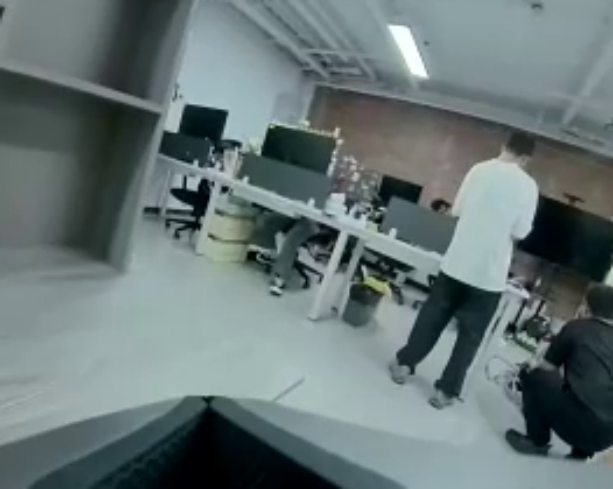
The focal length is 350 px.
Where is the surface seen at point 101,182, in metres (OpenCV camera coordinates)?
(-0.352, -0.108, 0.532)

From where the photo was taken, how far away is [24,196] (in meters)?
0.423

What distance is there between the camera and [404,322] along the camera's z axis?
3316mm

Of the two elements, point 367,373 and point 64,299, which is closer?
point 64,299

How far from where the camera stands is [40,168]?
43.3 centimetres

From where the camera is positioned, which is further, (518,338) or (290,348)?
(518,338)

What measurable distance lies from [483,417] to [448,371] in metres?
0.428

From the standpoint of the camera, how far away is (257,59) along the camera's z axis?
4290 millimetres

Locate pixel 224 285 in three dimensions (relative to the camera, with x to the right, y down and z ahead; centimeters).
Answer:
(-61.8, 32.2, 265.9)

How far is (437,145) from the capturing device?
4.646m

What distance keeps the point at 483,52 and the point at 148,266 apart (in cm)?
405.1

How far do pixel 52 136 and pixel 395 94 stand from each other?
16.282ft

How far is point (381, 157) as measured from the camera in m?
4.920

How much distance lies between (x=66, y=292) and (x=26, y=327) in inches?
4.10

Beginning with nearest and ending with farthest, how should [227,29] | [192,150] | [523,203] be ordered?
[523,203] < [192,150] < [227,29]

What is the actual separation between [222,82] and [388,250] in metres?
2.960

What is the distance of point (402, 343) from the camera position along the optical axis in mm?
2801

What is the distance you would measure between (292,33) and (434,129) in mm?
2240

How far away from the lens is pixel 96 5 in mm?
405

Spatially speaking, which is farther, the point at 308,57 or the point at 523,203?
the point at 308,57

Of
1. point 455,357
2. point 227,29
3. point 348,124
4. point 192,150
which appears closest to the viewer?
point 455,357

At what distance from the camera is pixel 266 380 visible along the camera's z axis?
1.305ft

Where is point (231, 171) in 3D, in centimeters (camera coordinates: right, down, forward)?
(-63.4, -64.6, 297.7)
